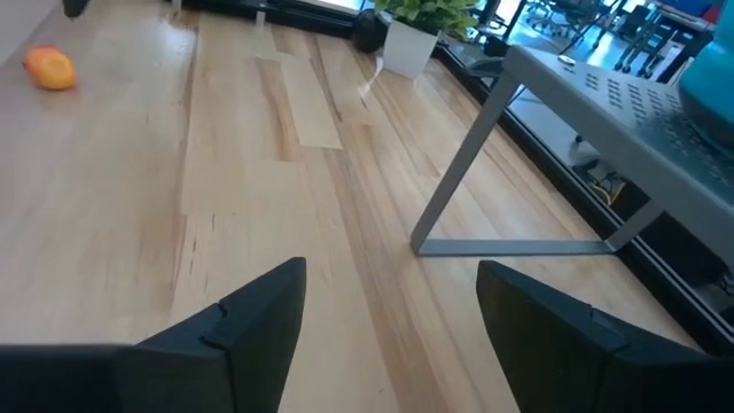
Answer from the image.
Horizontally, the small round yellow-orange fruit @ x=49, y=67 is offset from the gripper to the left.
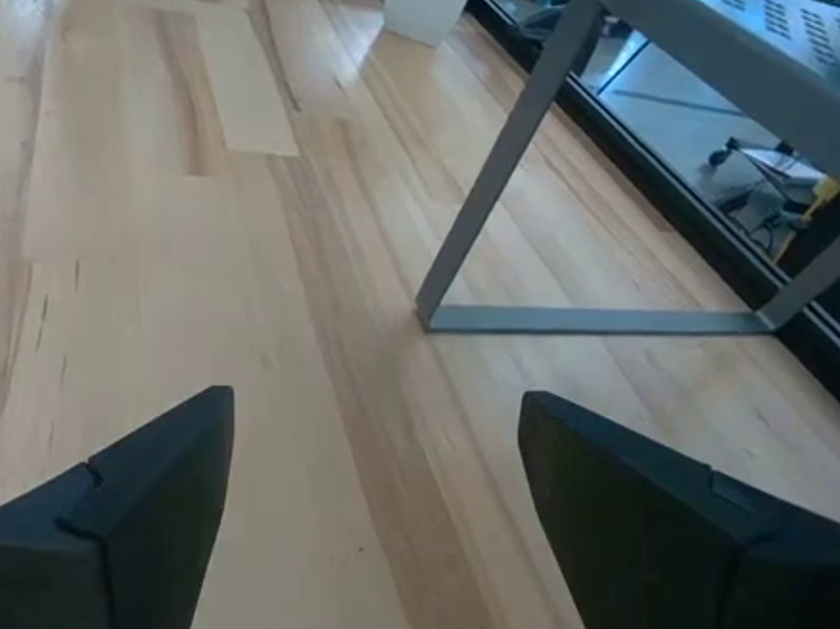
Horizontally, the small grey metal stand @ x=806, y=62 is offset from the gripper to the right.
